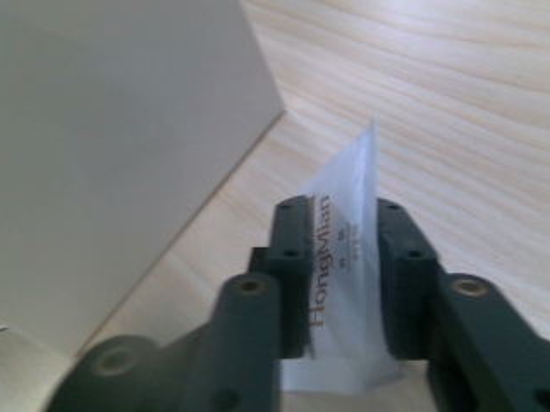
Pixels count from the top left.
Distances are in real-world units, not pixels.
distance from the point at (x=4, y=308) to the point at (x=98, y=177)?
4.4 centimetres.
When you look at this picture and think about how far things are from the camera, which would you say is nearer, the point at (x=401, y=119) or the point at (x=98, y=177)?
The point at (x=98, y=177).
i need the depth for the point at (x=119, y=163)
11.7 centimetres.
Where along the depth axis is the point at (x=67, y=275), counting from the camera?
12.0 centimetres.
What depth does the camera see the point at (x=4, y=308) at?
11.0 centimetres.
